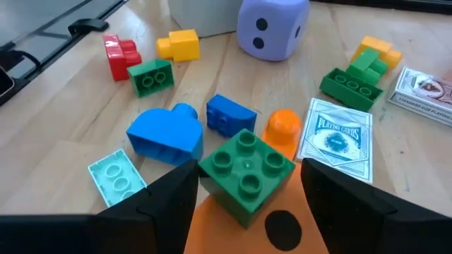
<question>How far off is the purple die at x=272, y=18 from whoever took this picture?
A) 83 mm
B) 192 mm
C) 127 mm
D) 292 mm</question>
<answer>D</answer>
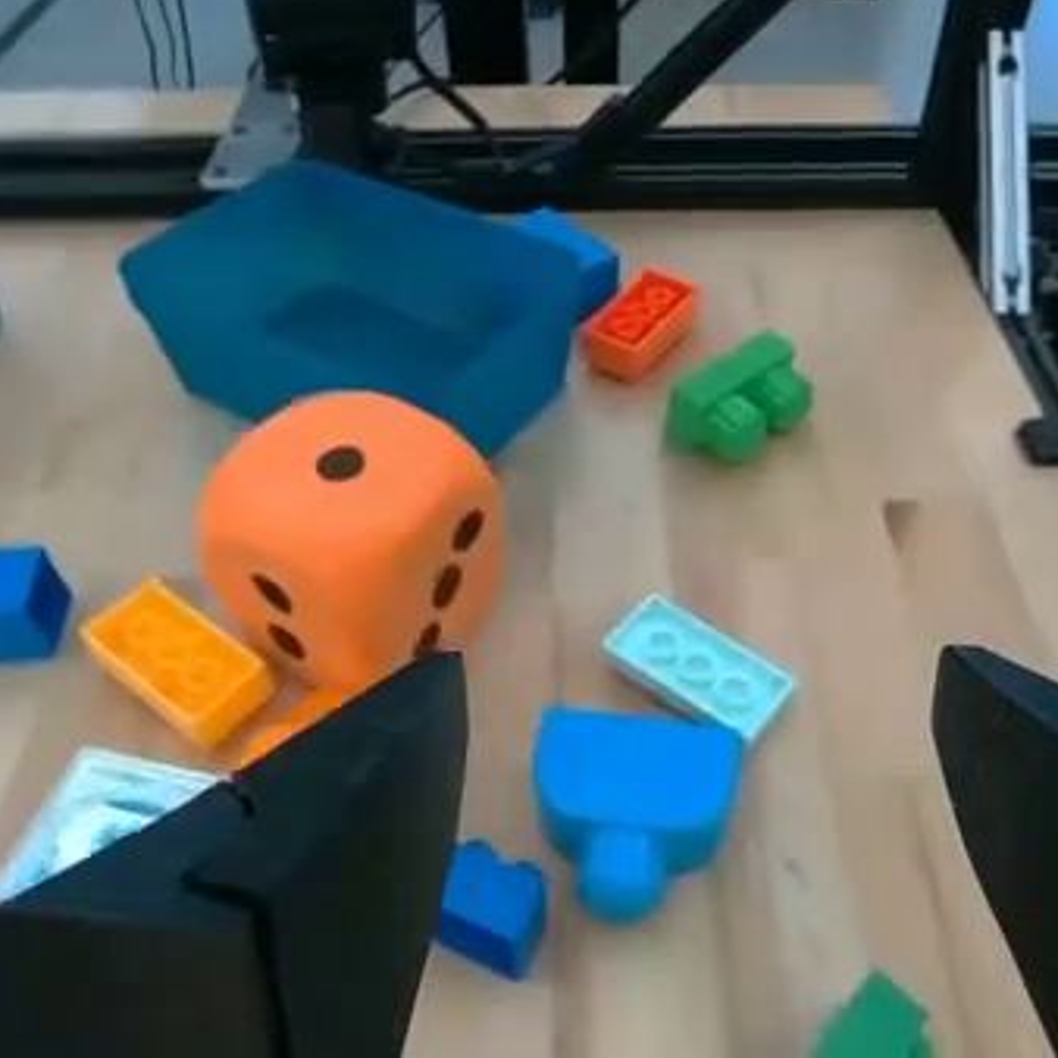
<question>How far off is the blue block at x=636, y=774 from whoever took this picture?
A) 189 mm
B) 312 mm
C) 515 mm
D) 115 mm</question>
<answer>B</answer>
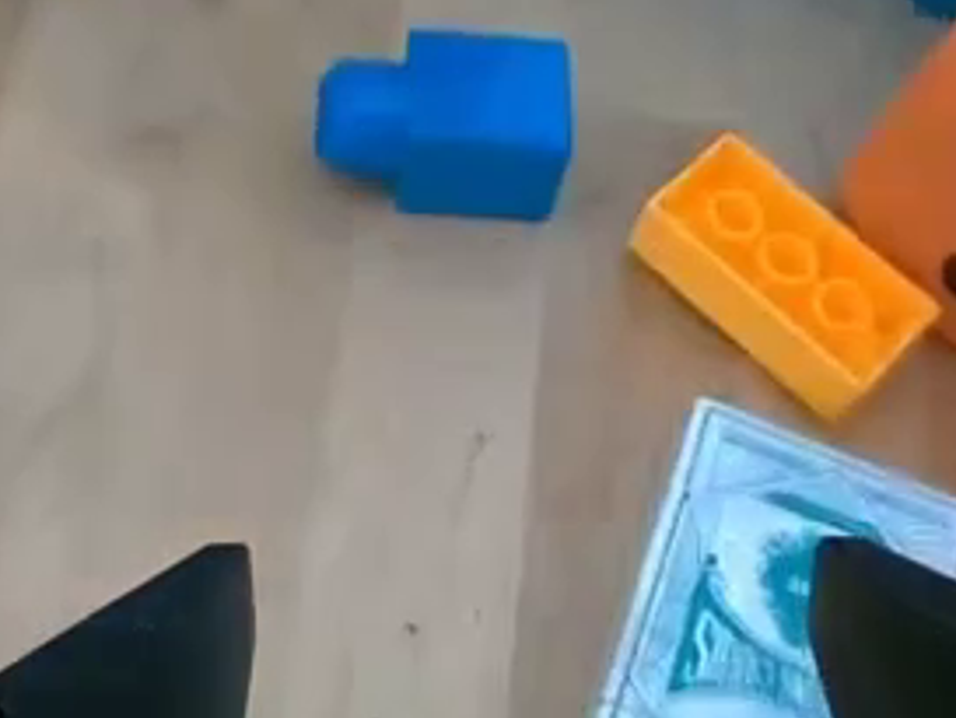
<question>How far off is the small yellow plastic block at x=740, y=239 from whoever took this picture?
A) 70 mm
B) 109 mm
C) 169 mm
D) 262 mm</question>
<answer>D</answer>
